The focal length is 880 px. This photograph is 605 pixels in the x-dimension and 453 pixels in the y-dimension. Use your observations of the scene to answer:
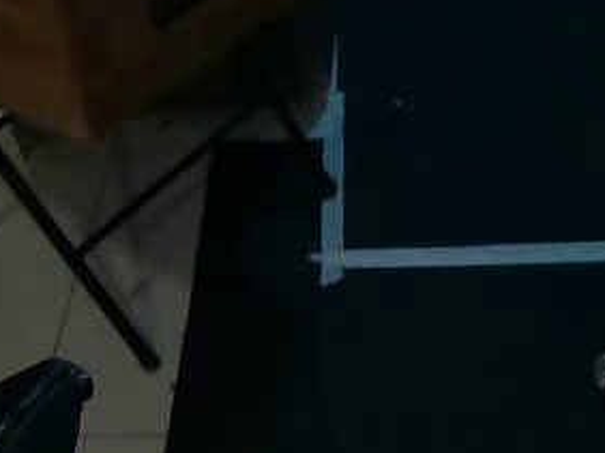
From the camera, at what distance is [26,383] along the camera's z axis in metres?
0.097

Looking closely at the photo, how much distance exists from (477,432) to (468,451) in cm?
2.7

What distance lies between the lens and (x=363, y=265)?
1.206 metres

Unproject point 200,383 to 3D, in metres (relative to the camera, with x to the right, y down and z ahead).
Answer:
(-0.128, 0.197, 1.096)

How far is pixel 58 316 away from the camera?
1212mm

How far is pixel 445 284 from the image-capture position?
1160mm

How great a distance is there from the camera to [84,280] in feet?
3.463

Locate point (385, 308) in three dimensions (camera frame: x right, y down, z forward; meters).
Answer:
(0.108, 0.106, 1.144)

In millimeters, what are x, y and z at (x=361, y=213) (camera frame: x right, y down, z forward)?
(86, -18, 1283)

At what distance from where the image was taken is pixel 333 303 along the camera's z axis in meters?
1.159

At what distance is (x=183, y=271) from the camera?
4.068 feet

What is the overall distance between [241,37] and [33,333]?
0.535 metres

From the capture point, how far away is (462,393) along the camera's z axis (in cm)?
103.0

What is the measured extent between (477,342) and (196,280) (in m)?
0.395

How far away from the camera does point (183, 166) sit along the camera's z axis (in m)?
1.164
